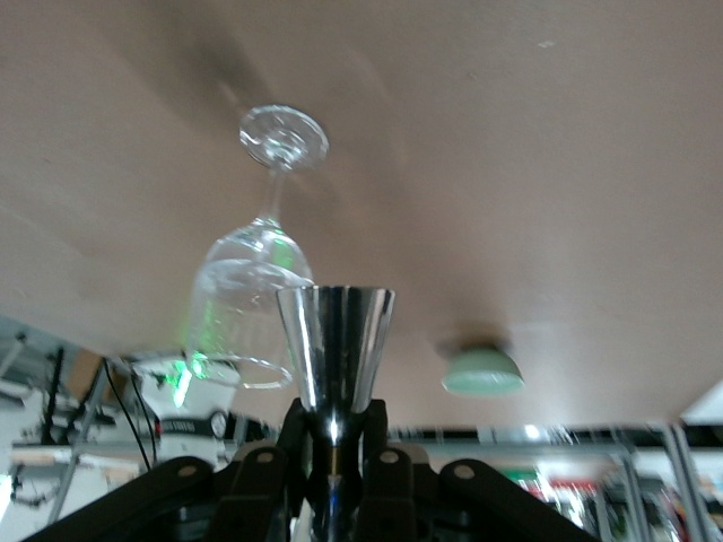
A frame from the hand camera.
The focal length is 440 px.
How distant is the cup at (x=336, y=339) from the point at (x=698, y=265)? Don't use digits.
Fifty-three centimetres.

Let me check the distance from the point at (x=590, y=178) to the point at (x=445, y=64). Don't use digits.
Eighteen centimetres.

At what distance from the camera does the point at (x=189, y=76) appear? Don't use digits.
Thirty-one centimetres.

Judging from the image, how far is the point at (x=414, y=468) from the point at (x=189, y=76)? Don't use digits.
Thirty centimetres.

